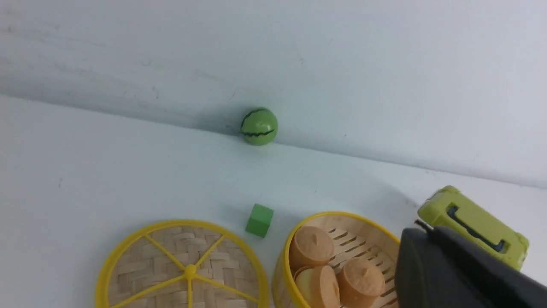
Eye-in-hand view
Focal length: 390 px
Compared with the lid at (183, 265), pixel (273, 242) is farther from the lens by five inches.
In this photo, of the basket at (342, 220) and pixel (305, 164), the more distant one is pixel (305, 164).
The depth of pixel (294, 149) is thirty-three inches.
